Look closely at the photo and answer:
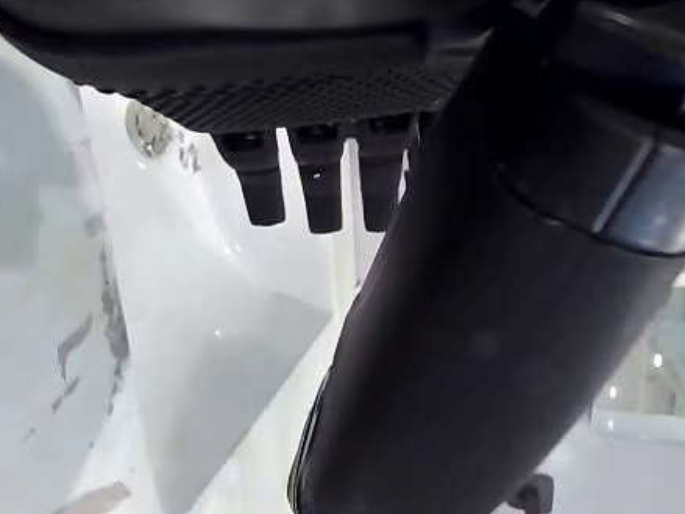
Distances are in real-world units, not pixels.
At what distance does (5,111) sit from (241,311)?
32.7 cm

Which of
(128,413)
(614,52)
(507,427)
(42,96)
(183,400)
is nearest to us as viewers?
(614,52)

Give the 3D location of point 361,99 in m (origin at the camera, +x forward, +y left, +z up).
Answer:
(0.084, -0.003, 0.028)

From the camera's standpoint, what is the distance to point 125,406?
245 mm

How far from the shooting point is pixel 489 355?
0.07 meters

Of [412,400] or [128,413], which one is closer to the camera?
[412,400]

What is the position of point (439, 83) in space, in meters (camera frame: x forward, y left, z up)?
(0.078, -0.016, 0.029)

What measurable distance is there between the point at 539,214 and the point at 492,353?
0.02 meters

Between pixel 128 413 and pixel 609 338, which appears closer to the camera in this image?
pixel 609 338

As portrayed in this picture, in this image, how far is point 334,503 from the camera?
9.1 centimetres

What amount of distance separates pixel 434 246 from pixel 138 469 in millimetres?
255

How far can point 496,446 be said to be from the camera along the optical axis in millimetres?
76

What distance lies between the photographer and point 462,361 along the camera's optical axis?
7.0 cm

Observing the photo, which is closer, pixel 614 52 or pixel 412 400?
pixel 614 52

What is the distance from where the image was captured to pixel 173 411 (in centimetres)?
35.7

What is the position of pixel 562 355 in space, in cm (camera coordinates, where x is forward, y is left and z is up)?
(6.6, -3.1, -1.4)

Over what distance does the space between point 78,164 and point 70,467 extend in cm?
13.5

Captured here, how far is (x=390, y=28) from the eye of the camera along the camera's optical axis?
55mm

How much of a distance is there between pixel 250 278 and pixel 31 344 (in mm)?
327

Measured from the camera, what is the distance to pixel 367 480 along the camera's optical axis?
0.278 ft

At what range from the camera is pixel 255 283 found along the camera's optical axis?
52.5 cm

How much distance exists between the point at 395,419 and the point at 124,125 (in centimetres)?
40.5

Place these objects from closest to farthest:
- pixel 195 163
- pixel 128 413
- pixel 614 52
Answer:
pixel 614 52 < pixel 128 413 < pixel 195 163
